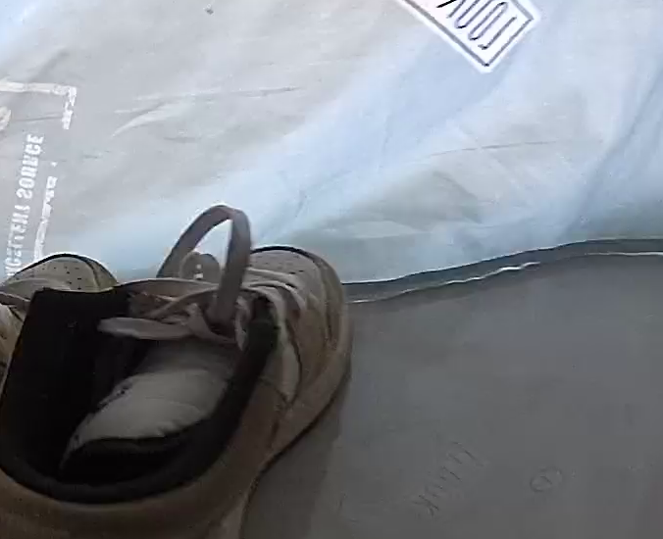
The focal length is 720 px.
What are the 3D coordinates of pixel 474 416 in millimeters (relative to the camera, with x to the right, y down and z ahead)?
(70, 68, 347)

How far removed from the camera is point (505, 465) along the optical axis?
1.047 ft

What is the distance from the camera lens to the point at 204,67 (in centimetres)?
37.2

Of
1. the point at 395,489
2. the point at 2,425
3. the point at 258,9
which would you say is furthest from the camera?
the point at 258,9

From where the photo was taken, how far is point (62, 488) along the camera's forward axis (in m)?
0.19

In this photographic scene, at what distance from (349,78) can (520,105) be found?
0.10m

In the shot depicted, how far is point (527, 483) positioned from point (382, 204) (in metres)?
0.17

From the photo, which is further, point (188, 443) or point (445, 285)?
point (445, 285)

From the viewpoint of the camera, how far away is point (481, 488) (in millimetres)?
308

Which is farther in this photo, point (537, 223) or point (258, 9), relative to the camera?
point (537, 223)

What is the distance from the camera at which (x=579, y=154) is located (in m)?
0.42

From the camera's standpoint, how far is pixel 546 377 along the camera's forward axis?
0.37 meters

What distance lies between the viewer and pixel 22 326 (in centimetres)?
23.7

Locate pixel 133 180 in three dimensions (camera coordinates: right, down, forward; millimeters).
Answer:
(-105, -50, 388)

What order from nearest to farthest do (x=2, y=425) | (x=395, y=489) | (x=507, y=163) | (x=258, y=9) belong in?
(x=2, y=425)
(x=395, y=489)
(x=258, y=9)
(x=507, y=163)

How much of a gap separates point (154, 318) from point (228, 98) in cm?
15.5

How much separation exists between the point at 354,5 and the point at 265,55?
0.173 feet

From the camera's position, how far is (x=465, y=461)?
0.32m

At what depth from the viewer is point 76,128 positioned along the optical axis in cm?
38.6

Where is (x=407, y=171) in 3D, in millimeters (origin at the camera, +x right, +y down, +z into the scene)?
(43, -55, 406)

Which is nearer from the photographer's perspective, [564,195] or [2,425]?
[2,425]

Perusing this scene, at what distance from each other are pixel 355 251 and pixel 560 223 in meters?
0.13

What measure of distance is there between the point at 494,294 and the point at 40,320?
0.28 m
